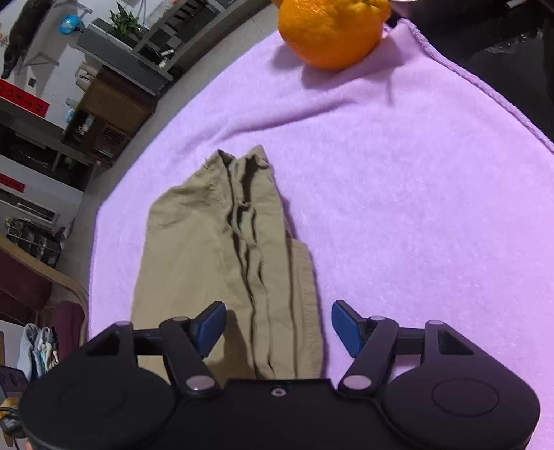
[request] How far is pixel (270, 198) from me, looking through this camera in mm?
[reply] 177 mm.
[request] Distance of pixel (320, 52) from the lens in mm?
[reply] 188 mm.
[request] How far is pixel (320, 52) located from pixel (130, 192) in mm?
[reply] 394 mm.
